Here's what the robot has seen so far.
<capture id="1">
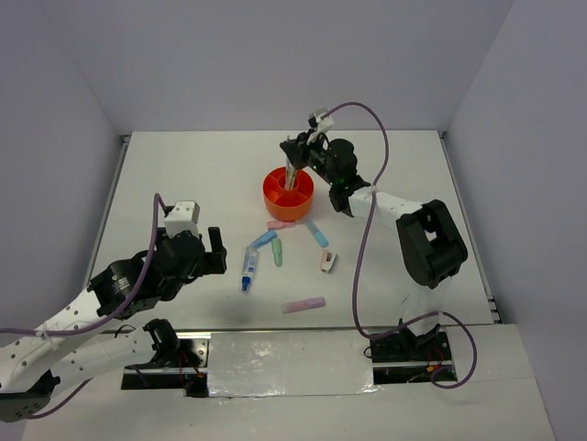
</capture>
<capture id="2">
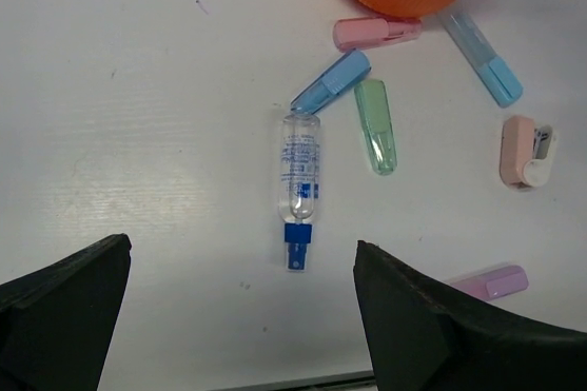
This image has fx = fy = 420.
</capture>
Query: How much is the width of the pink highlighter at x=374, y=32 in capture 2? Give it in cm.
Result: 2.5 centimetres
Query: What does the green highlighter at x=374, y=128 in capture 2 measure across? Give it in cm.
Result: 2.7 centimetres
